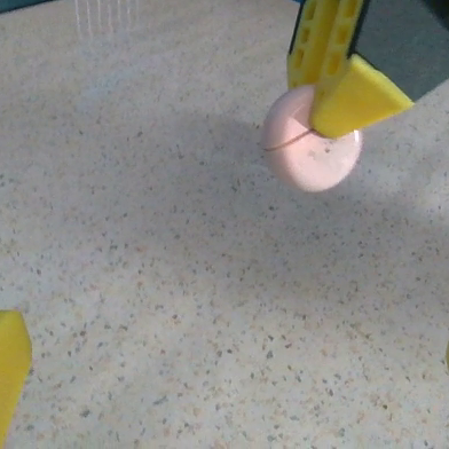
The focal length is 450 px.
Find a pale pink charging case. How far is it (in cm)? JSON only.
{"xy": [308, 162], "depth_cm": 19.8}
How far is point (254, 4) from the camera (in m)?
0.632
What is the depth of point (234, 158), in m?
0.358
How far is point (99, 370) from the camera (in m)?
0.218
